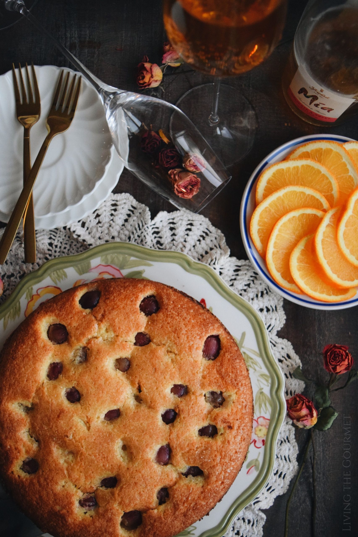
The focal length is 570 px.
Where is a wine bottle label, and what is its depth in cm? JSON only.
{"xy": [316, 98], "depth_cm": 50.7}
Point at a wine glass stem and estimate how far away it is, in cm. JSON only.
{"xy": [215, 101], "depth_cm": 51.9}
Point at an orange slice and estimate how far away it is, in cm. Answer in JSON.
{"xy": [288, 242], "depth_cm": 51.6}
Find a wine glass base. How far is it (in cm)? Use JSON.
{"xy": [228, 123], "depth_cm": 55.5}
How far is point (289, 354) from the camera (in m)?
0.54
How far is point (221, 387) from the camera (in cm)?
46.9
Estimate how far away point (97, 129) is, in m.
0.53
